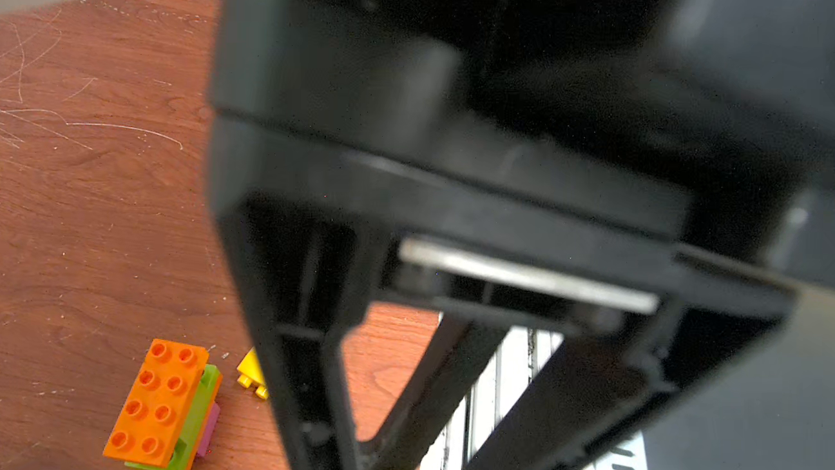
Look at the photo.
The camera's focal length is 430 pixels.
width (the orange building block at (147, 430)) = 34 mm
